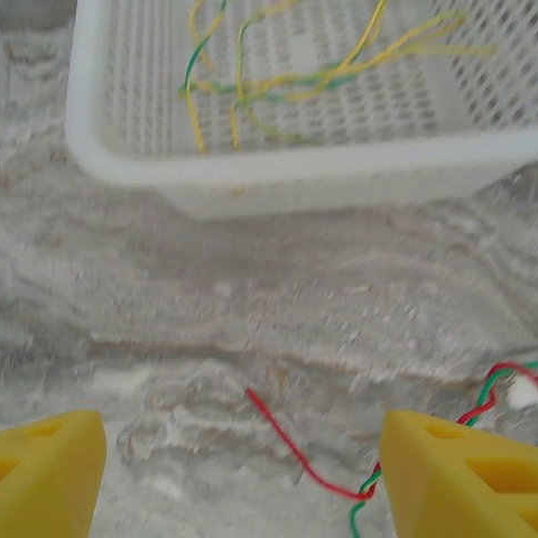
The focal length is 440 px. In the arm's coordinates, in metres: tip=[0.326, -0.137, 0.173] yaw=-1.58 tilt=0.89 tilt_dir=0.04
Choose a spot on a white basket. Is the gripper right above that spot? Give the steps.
White basket: pixel (425, 128)
Spot straight below the gripper: (258, 462)
Offset right in the image ~ 0.120 m
Offset up in the image ~ 0.211 m
Image right, in the arm's axes = (cos(yaw), sin(yaw)) = (cos(-1.58), sin(-1.58)) = (-0.009, -1.000)
Image up, in the arm's axes = (-sin(yaw), cos(yaw)) = (1.000, -0.009)
Move = offset right * image right + offset up * image up = 0.120 * (-0.009, -1.000) + 0.211 * (1.000, -0.009) = (0.210, -0.122) m
Target = tip + move = (0.326, -0.137) + (0.210, -0.122) = (0.536, -0.259) m
Length of the move = sqrt(0.210**2 + (-0.122)**2) = 0.243 m
Lined up (within 0.02 m)? 0.243 >= 0.02, so no
